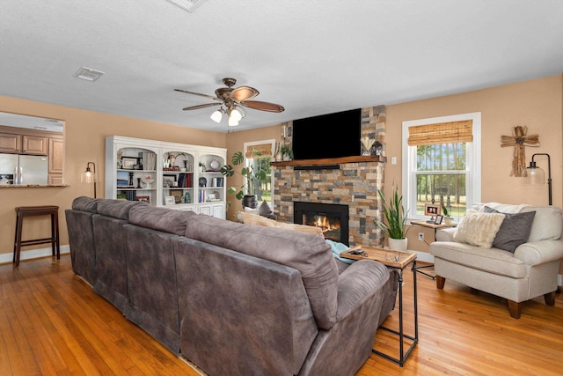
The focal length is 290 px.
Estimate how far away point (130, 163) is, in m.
5.402
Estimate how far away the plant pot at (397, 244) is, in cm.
410.9
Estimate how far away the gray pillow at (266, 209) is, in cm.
470.7
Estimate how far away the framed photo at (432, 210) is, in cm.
395.7
